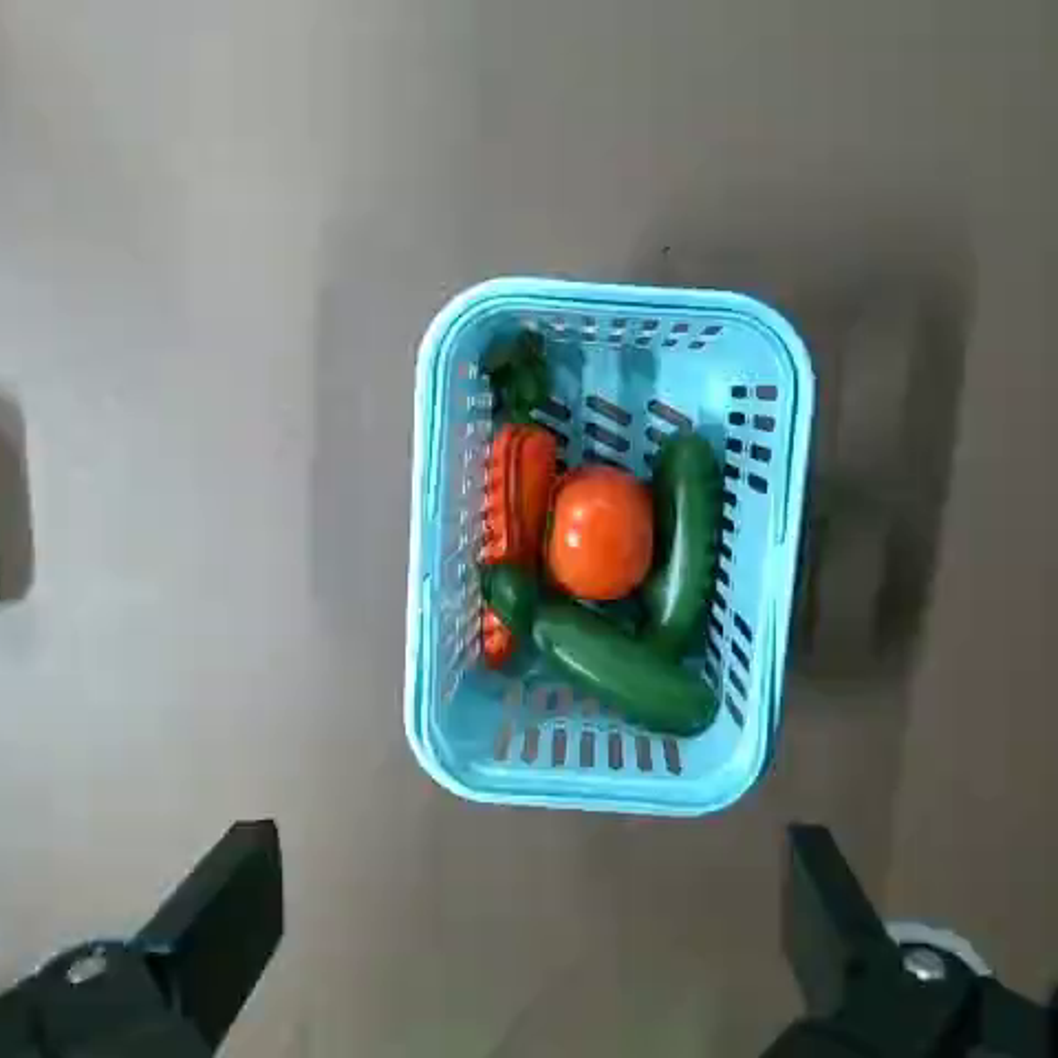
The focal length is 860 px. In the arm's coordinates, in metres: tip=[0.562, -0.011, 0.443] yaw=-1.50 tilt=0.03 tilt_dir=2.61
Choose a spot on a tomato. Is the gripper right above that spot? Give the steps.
Tomato: at (602, 536)
Going straight down, the gripper lands at: (583, 538)
Error right in the image ≈ 0.012 m
Error up in the image ≈ 0.000 m
Image right, in the arm's axes = (cos(yaw), sin(yaw)) = (cos(-1.50), sin(-1.50)) = (0.071, -0.997)
Image up, in the arm's axes = (-sin(yaw), cos(yaw)) = (0.997, 0.071)
Move = error right × image right + error up × image up = 0.012 × (0.071, -0.997) + 0.000 × (0.997, 0.071) = (0.001, -0.012) m
Target = tip + move = (0.562, -0.011) + (0.001, -0.012) = (0.563, -0.023) m
Distance to move = √(0.001² + (-0.012)²) = 0.012 m
Lined up (within 0.02 m)? 0.012 < 0.02, so yes
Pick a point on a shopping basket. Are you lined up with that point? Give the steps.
Shopping basket: at (770, 554)
Going straight down, the gripper lands at: (583, 538)
Error right in the image ≈ 0.098 m
Error up in the image ≈ 0.001 m
Image right, in the arm's axes = (cos(yaw), sin(yaw)) = (cos(-1.50), sin(-1.50)) = (0.071, -0.997)
Image up, in the arm's axes = (-sin(yaw), cos(yaw)) = (0.997, 0.071)
Move = error right × image right + error up × image up = 0.098 × (0.071, -0.997) + 0.001 × (0.997, 0.071) = (0.008, -0.098) m
Target = tip + move = (0.562, -0.011) + (0.008, -0.098) = (0.570, -0.109) m
Distance to move = √(0.008² + (-0.098)²) = 0.098 m
Lined up (within 0.02 m)? 0.098 ≥ 0.02, so no
